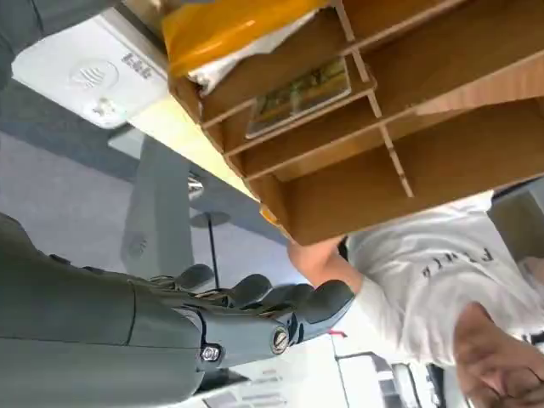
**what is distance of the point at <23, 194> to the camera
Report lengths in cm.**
182.0

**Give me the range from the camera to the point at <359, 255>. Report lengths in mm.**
917

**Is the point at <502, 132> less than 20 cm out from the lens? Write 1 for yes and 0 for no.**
0

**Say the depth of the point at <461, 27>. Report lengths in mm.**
219

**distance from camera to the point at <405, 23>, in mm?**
183

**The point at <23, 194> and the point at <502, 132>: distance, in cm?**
213.5

